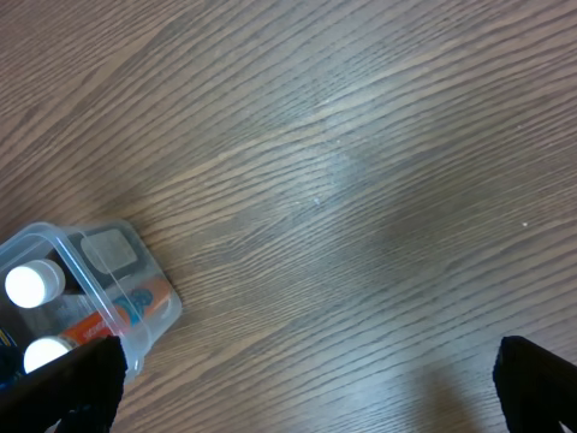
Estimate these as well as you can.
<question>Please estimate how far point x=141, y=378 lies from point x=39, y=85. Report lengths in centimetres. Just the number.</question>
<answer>30.5</answer>
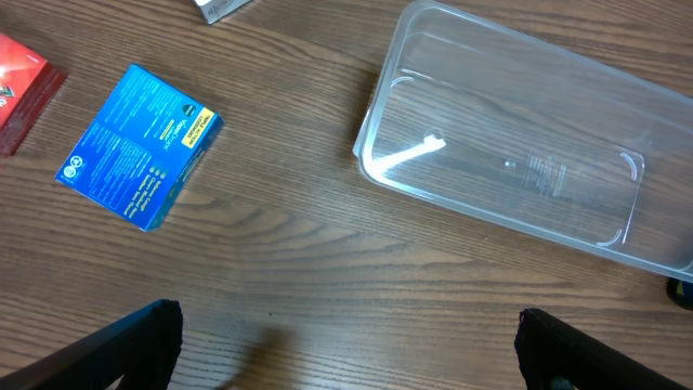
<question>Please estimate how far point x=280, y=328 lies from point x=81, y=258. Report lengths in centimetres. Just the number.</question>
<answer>18.2</answer>
